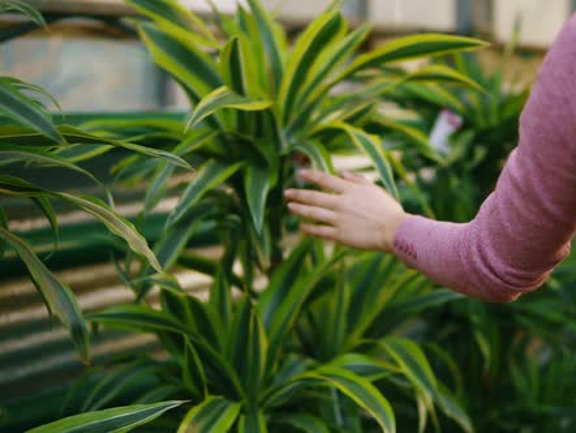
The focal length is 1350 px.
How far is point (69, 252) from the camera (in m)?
2.299
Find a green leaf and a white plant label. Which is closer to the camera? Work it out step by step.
Green leaf: at (412, 51), depth ≈ 198.4 cm
White plant label: at (445, 131), depth ≈ 262.2 cm
Comparison: 198.4 < 262.2
Answer: green leaf
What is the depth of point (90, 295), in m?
2.401
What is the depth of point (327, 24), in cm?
196.9
